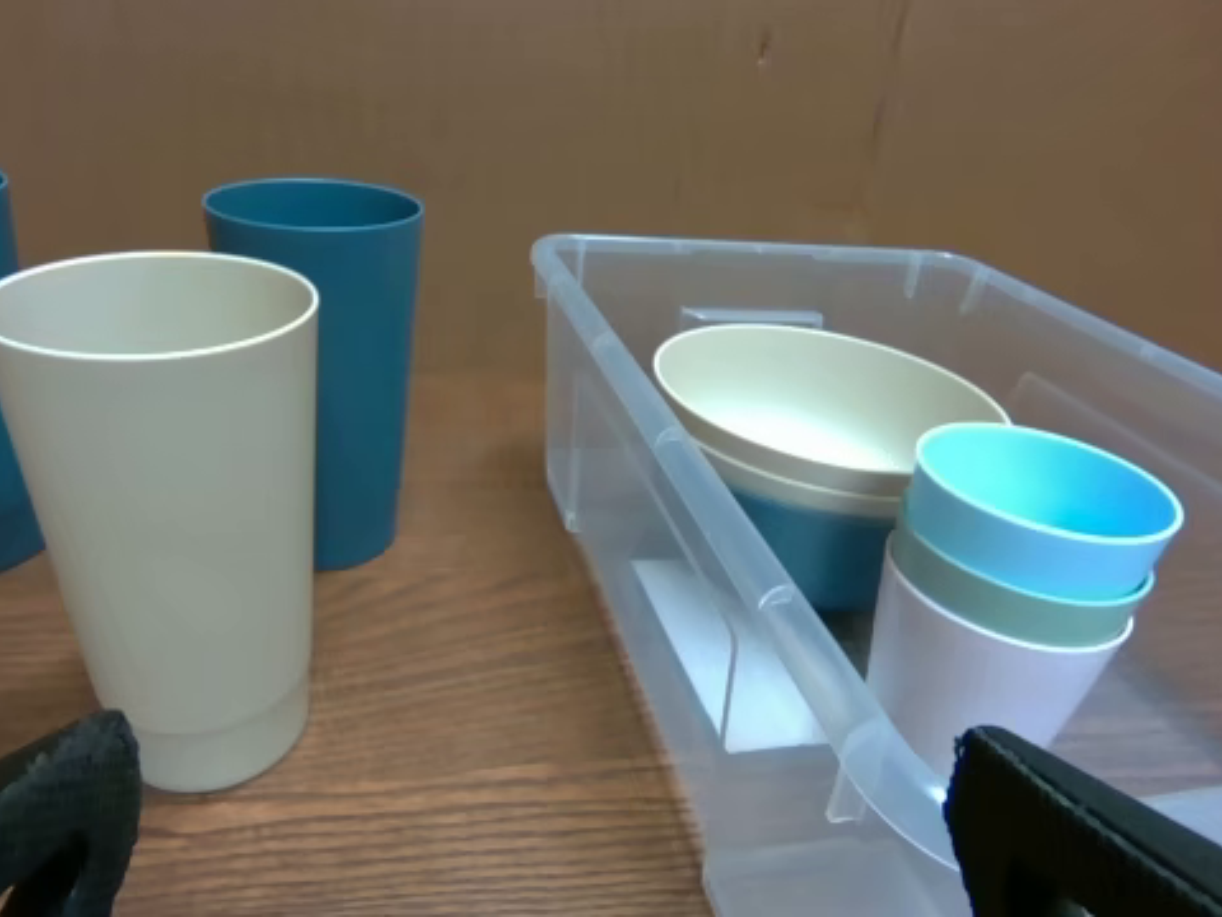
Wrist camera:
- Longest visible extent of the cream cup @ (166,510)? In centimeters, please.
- ~17.9 cm
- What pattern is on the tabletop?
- Brown wood grain
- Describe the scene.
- A clear storage bin on a brown surface holds stacked bowls and a stack of small pastel cups. To its left stand taller cups, one cream and others dark blue. Dark gripper fingers show at the bottom corners.
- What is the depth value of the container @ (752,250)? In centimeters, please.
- ~47.4 cm
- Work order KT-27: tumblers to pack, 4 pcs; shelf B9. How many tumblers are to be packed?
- 4 pcs
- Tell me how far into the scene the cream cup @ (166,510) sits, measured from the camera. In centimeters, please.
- ~21.9 cm
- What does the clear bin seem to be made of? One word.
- Plastic
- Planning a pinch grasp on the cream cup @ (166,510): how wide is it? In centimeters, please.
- ~7.7 cm
